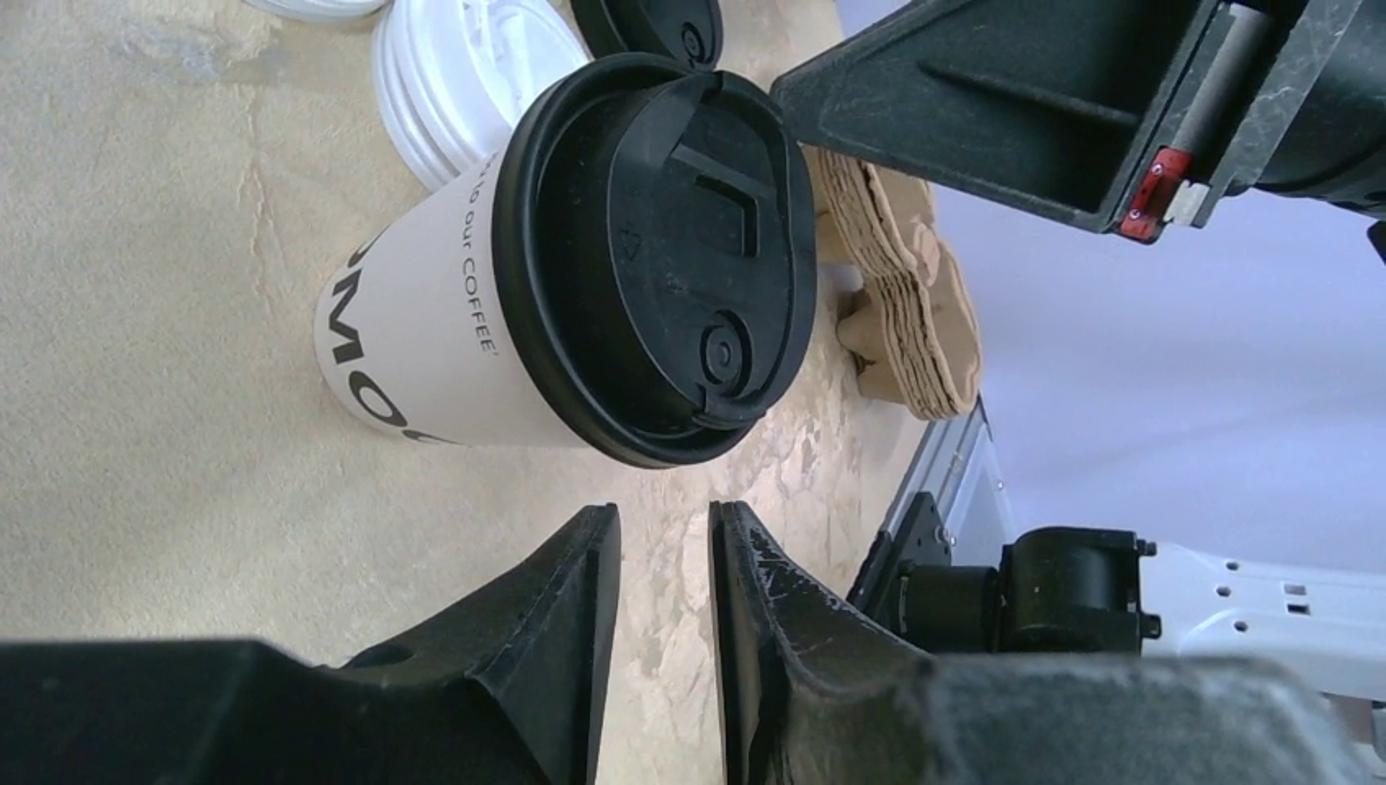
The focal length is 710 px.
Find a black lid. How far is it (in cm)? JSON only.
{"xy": [651, 229], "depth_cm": 13.2}
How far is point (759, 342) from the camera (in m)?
0.152
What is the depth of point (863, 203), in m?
0.383
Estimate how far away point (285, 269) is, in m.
0.195
